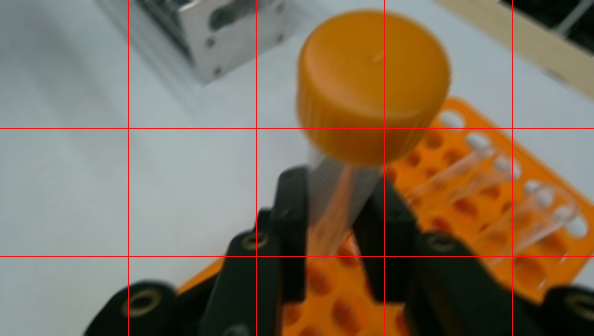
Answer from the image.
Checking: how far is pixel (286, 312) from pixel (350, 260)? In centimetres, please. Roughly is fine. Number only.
4
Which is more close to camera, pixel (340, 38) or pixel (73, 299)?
pixel (340, 38)
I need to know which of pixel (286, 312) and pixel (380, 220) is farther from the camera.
pixel (286, 312)
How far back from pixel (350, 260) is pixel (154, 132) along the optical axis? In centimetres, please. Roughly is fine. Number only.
9
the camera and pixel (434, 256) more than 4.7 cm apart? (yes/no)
Yes
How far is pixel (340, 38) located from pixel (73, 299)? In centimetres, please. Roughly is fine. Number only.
23
